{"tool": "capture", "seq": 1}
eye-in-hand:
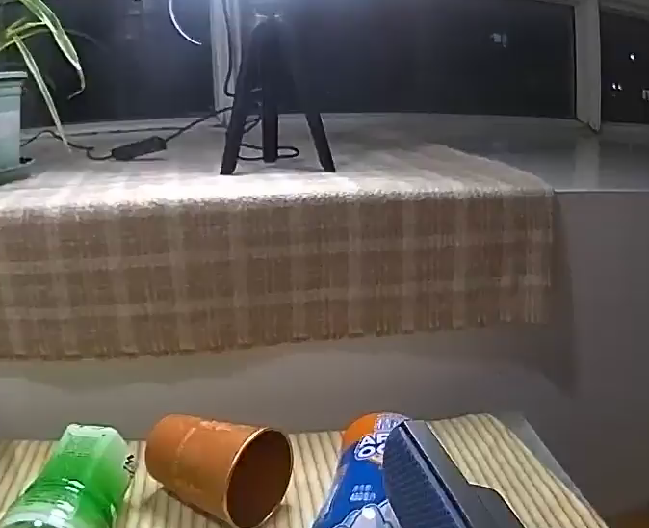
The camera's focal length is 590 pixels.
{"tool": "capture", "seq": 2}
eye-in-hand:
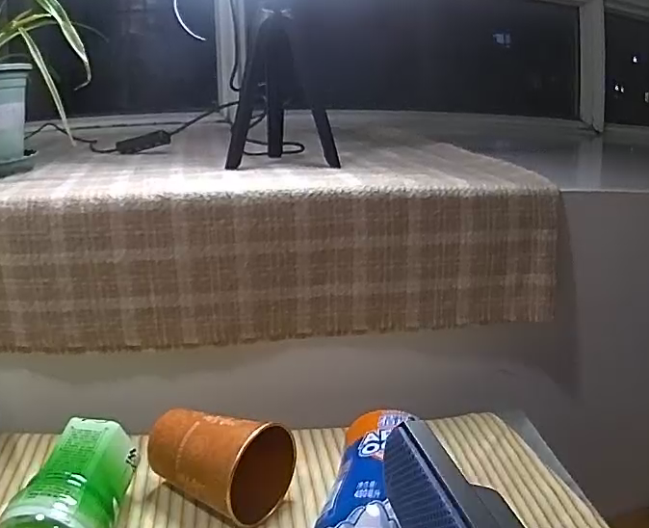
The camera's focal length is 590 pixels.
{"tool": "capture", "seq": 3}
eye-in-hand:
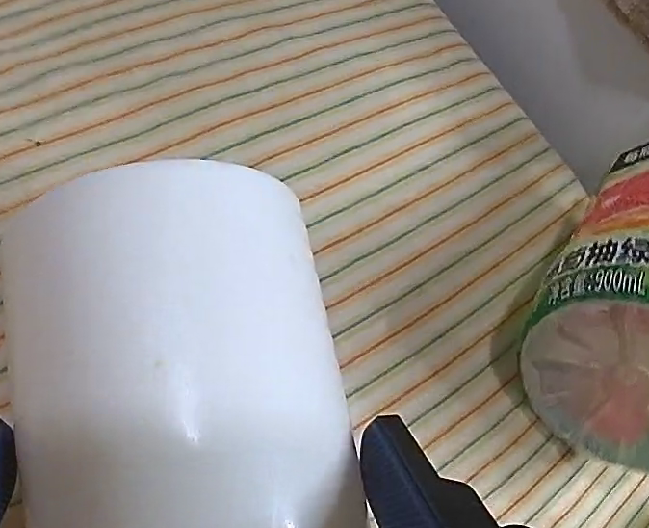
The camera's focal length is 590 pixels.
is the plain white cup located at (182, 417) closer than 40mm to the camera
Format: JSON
{"estimate": false}
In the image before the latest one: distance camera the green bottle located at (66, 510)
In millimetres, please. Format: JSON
{"estimate_mm": 282}
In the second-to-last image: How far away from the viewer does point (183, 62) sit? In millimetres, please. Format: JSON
{"estimate_mm": 1169}
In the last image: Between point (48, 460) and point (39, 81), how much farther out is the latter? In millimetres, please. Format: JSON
{"estimate_mm": 95}
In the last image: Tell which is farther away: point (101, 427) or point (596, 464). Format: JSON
{"estimate": "point (596, 464)"}
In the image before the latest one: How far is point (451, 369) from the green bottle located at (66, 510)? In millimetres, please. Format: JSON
{"estimate_mm": 381}
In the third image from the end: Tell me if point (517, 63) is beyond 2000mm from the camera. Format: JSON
{"estimate": false}
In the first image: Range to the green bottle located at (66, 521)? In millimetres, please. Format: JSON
{"estimate_mm": 280}
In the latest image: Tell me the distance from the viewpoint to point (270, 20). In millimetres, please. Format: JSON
{"estimate_mm": 241}
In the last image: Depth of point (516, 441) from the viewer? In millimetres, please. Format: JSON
{"estimate_mm": 202}
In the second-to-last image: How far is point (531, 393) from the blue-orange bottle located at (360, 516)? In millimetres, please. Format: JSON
{"estimate_mm": 357}
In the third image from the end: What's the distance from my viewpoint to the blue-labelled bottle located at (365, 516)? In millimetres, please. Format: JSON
{"estimate_mm": 302}
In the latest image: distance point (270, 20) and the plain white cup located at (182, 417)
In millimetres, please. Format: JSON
{"estimate_mm": 197}
